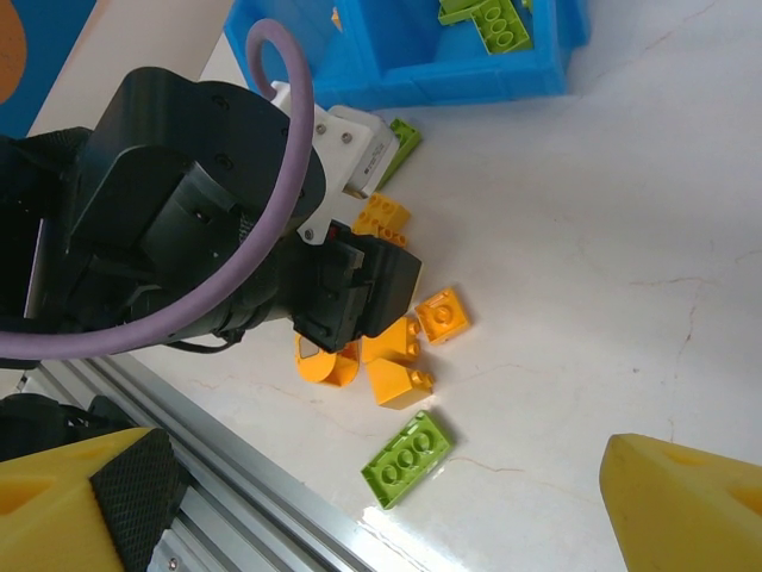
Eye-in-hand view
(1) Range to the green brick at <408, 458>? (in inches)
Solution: 12.5
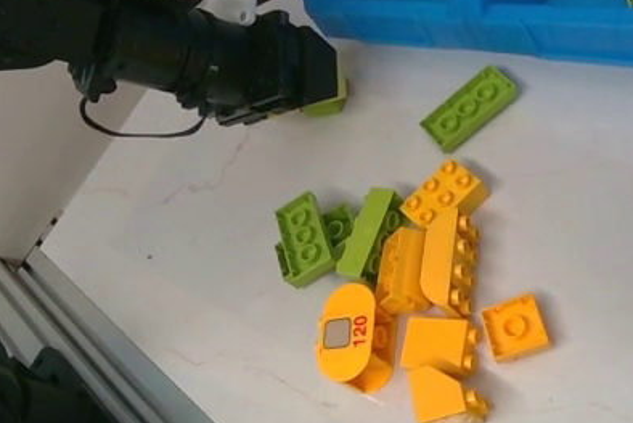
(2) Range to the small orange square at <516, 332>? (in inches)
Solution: 14.0
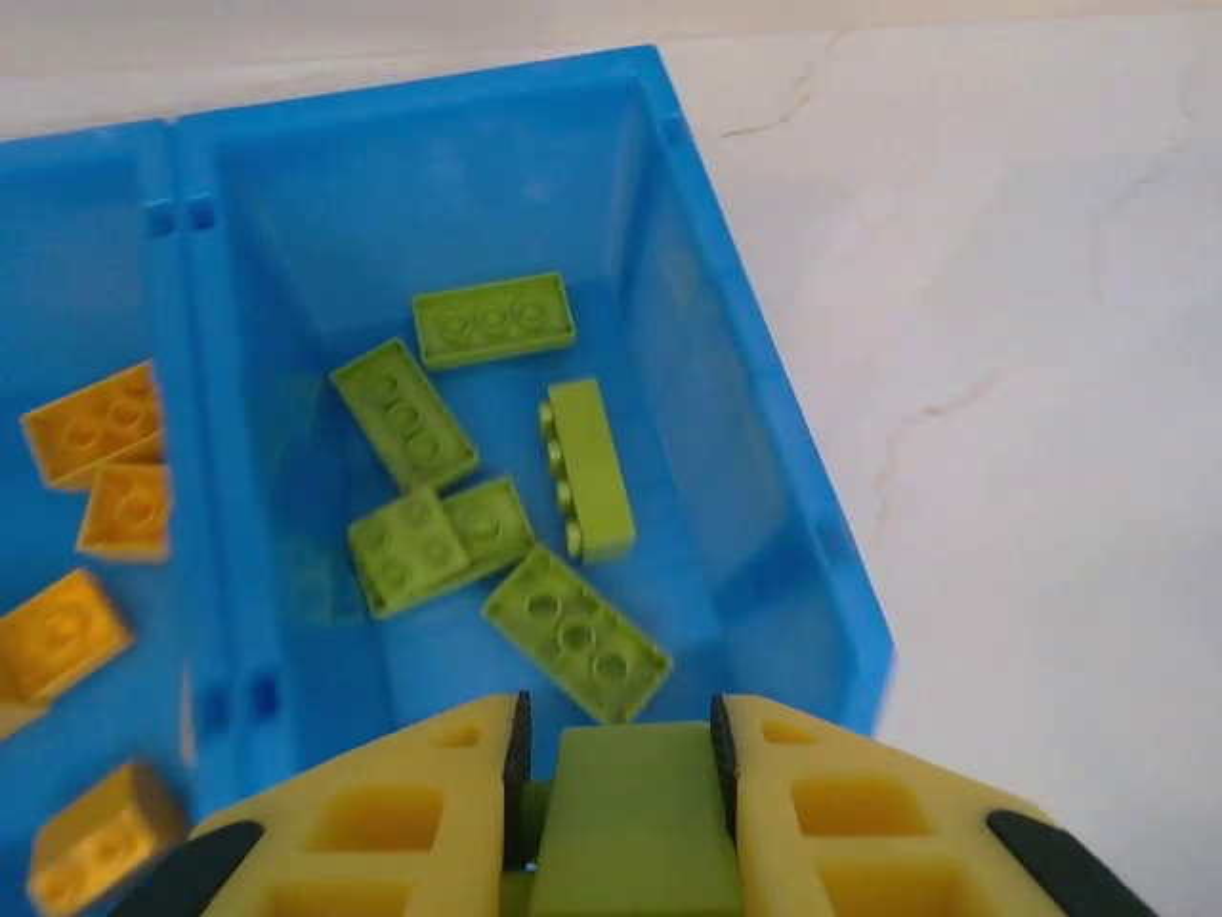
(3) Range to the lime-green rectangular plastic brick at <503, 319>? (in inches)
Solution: 12.4
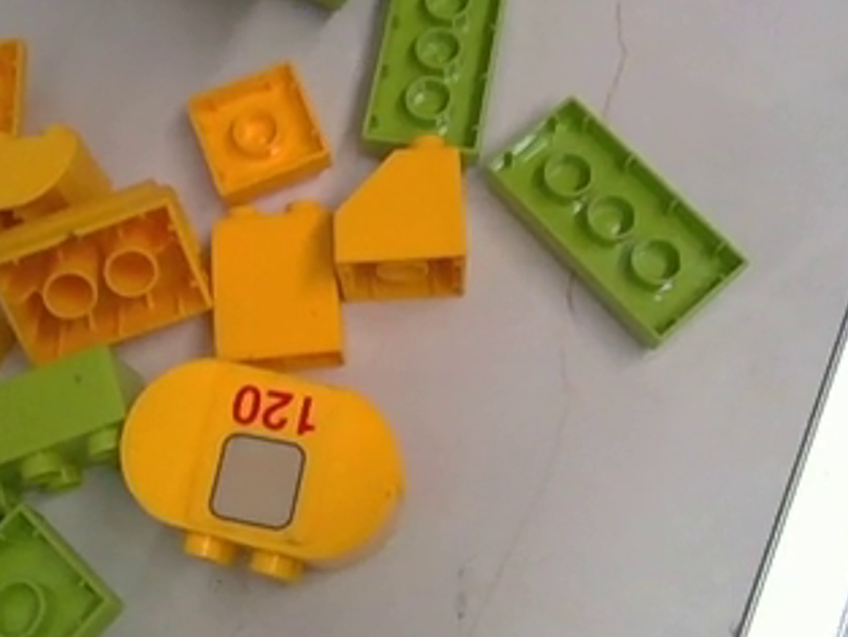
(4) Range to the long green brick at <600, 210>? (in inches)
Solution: 11.0
